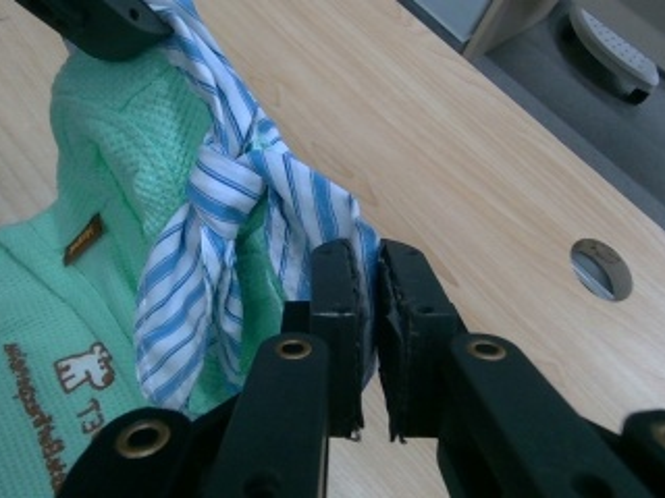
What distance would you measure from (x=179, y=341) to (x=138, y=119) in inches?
2.81

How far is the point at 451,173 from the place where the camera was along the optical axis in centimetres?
32.1

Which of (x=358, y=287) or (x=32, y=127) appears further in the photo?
(x=32, y=127)

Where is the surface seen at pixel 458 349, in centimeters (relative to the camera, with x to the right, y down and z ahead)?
(1.9, 1.6, 7.0)

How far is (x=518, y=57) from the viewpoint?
4.649 feet

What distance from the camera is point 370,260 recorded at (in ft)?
0.314

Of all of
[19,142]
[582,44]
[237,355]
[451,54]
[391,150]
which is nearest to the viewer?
[237,355]

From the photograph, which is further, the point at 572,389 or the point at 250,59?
the point at 250,59

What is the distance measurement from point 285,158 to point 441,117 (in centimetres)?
27.8

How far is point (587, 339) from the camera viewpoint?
0.281 meters

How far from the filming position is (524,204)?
0.325 m

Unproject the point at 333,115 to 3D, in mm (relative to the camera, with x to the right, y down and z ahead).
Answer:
(1, -95, 319)

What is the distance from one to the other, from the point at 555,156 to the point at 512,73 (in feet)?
3.813

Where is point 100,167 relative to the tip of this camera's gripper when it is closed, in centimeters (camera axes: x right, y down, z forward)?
(-8.7, -3.7, 4.1)

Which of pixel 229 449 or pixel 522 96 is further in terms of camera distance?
pixel 522 96

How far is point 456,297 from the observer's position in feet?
0.887

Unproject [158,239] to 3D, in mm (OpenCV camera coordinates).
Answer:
(-43, -2, 111)

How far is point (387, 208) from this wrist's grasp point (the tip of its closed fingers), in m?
0.184

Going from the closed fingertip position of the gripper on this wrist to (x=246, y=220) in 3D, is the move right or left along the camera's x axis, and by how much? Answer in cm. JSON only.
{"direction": "left", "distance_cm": 2.8}

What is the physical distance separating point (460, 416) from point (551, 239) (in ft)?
0.924

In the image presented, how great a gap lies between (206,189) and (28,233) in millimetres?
167

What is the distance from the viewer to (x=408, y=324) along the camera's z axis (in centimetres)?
7.6

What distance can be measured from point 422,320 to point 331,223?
30mm

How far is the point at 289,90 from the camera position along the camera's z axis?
321mm

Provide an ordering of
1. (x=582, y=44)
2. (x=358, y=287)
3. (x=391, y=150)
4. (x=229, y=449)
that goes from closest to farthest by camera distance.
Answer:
(x=229, y=449) → (x=358, y=287) → (x=391, y=150) → (x=582, y=44)

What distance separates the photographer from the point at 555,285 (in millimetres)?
295

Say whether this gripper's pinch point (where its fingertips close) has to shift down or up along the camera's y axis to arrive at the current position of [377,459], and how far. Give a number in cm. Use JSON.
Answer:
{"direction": "down", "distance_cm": 9.2}
